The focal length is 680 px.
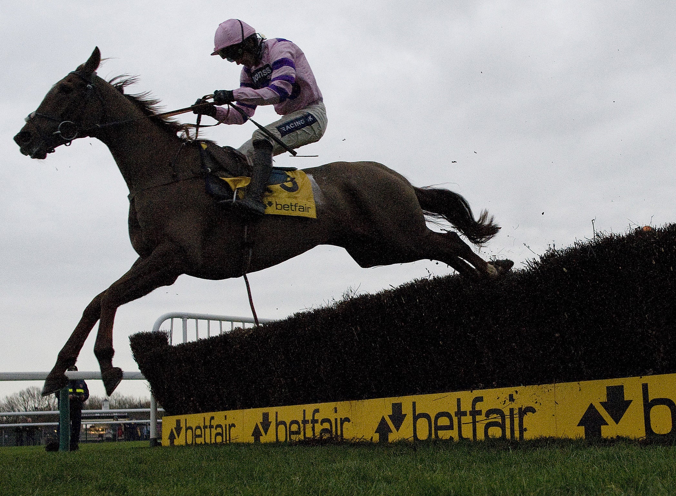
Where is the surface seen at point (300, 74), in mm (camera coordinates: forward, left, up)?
(5070, 284, 1301)

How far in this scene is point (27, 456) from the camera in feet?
19.0

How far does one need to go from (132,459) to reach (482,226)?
11.0ft

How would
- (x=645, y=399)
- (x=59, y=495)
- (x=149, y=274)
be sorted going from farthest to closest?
(x=149, y=274), (x=645, y=399), (x=59, y=495)

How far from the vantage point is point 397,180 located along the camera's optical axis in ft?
17.6

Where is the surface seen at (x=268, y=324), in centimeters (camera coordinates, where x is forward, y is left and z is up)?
(630, 65, -71)

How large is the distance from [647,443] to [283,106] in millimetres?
3391

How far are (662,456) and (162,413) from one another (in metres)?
9.97

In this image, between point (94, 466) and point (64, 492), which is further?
point (94, 466)

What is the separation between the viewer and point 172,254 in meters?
4.40

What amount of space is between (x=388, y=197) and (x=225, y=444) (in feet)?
8.17

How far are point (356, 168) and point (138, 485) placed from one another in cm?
301

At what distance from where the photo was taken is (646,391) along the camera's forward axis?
3.59m

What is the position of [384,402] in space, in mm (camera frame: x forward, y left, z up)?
(4957, -340, -1135)

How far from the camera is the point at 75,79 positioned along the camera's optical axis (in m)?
4.62

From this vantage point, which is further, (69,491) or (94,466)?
(94,466)

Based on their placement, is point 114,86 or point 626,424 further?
point 114,86

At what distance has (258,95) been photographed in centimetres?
460

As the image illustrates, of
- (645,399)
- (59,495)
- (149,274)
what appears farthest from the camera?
(149,274)

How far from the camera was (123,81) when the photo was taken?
5090 mm

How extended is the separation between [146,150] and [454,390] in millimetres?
2689

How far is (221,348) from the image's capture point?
6.71 metres

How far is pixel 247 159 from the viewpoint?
16.0 ft
